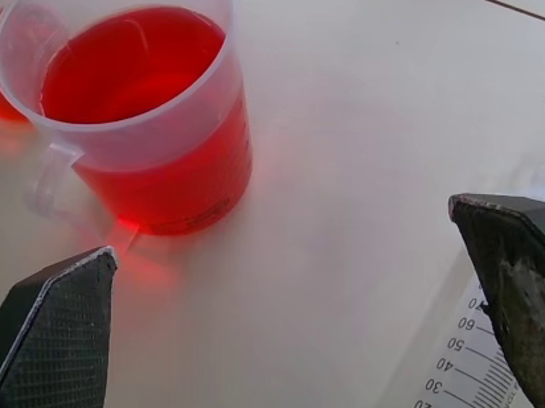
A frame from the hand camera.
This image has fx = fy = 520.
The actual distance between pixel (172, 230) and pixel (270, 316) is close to 5.8 cm.
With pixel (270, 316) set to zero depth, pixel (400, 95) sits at 4.7 cm.
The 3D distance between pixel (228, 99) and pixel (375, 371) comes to 12.5 cm.
